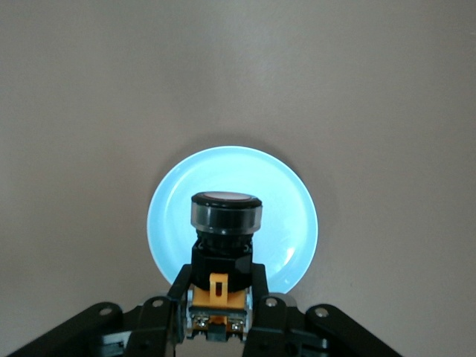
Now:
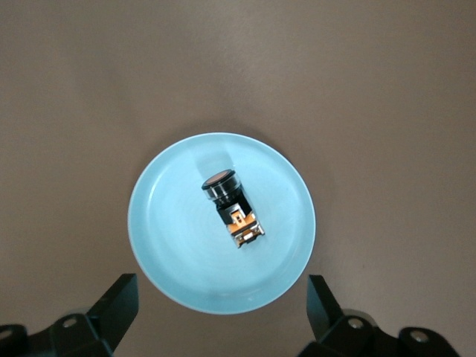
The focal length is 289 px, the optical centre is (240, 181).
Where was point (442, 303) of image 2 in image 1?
[415, 324]
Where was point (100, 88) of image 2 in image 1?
[138, 91]
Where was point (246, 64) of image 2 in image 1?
[275, 90]
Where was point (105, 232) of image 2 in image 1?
[122, 223]
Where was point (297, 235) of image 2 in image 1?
[299, 249]
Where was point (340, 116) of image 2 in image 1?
[351, 149]
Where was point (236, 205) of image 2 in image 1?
moved
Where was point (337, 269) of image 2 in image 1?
[328, 283]
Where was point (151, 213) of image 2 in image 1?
[168, 212]
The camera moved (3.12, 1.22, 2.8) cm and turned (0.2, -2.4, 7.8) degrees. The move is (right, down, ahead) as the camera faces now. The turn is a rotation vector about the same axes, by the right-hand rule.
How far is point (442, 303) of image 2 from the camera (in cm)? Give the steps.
Match in image 1: (415, 324)
Lens distortion: small
With the camera's turn undone = (415, 324) rotated by (-0.2, 2.4, -7.8) degrees = (451, 303)
Shift in x = 451 − 442 = 9 px, too small to triangulate
Depth by eye ≈ 30.7 cm
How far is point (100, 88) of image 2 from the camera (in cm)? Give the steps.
Match in image 1: (138, 91)
Lens distortion: small
With the camera's turn undone = (138, 91) rotated by (-0.2, 2.4, -7.8) degrees = (141, 107)
Shift in x = 141 − 100 = 41 px
Pixels from centre = 141 − 240 = -99 px
Depth = (focal length × move right − pixels from centre × move ahead) ÷ shift = (289 × 3.12 − (-99) × 2.8) ÷ 41 = (901.68 − (-277.2)) ÷ 41 = 1178.88 ÷ 41 = 28.8 cm
